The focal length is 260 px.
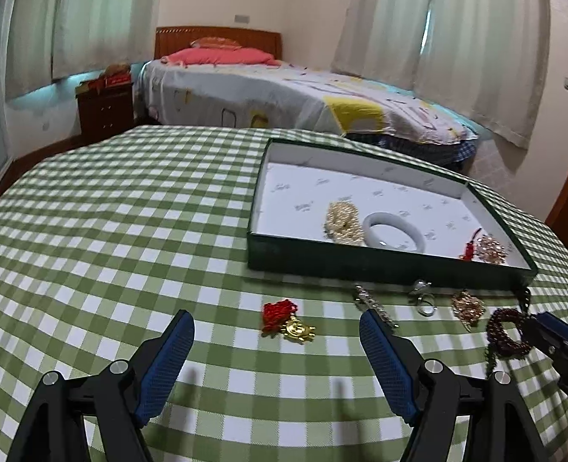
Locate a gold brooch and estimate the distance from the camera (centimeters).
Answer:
[466,308], 17.8 centimeters

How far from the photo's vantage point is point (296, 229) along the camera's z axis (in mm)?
241

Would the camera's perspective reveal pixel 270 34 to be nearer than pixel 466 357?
No

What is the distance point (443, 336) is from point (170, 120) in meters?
1.550

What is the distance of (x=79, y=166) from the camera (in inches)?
12.12

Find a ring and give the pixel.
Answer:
(424, 304)

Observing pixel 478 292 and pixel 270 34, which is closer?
pixel 478 292

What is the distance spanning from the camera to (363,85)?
1.320m

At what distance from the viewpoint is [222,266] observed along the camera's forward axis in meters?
0.195

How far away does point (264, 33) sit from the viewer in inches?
86.48

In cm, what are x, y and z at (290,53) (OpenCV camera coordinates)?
(8.5, -191.4, 234.7)

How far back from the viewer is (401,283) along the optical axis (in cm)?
20.1

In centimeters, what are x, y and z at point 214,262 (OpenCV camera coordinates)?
(-5.4, 2.4, 19.6)

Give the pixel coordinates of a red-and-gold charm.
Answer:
[285, 320]

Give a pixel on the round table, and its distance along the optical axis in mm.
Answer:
(107,227), 210 mm

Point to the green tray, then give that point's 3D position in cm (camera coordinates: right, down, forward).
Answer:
[388, 265], at (7.9, 2.5, 18.6)

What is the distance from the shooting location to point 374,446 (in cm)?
10.0

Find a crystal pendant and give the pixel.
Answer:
(375, 306)

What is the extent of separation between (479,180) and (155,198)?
187.9 cm

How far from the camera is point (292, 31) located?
2199 millimetres

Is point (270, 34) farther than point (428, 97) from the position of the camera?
Yes

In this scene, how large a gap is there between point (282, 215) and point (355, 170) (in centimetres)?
16.1
